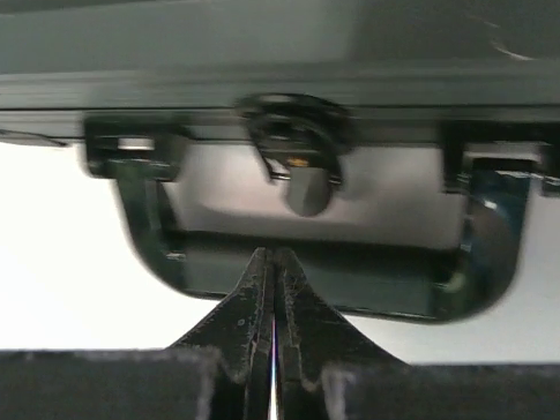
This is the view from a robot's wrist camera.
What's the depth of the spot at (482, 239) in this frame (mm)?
Approx. 150 mm
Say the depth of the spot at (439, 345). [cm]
Approx. 18 cm
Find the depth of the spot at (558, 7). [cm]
Approx. 9 cm
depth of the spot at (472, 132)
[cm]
Approx. 14 cm
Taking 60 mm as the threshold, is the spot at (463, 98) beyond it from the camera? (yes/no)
Yes
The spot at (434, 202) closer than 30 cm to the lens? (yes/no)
Yes
